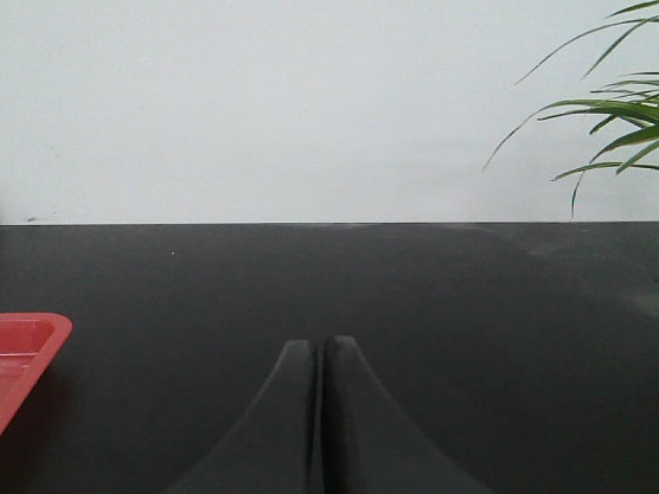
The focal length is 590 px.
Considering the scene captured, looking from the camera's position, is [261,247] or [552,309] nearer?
[552,309]

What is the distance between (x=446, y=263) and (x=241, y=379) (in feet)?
1.133

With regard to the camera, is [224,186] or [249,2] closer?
[249,2]

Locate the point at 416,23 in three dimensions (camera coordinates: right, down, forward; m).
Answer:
(0.119, -0.307, 0.801)

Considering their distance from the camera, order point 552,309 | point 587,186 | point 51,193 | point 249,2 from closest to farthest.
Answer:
point 552,309, point 249,2, point 51,193, point 587,186

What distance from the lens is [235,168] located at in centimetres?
85.6

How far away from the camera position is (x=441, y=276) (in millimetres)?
698

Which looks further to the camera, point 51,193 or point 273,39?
point 51,193

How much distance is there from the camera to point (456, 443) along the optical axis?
0.419 meters

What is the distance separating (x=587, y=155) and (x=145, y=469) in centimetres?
77.6

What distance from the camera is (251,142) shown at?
84.4 centimetres

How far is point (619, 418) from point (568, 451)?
65 millimetres

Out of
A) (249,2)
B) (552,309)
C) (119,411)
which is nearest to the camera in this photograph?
(119,411)

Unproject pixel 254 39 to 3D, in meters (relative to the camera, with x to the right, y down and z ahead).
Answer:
(-0.103, -0.283, 0.793)

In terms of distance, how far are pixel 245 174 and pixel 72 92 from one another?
0.259m

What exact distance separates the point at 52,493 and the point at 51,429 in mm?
68

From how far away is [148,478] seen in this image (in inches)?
14.87

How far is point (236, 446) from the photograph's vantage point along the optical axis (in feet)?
0.259

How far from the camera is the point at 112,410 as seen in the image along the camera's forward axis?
0.442 metres

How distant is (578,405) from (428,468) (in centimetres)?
44.1

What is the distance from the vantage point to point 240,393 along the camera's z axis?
0.466 m

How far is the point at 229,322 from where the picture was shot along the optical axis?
1.897 feet

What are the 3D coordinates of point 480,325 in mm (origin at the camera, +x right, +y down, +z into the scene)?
(149, 77, 586)
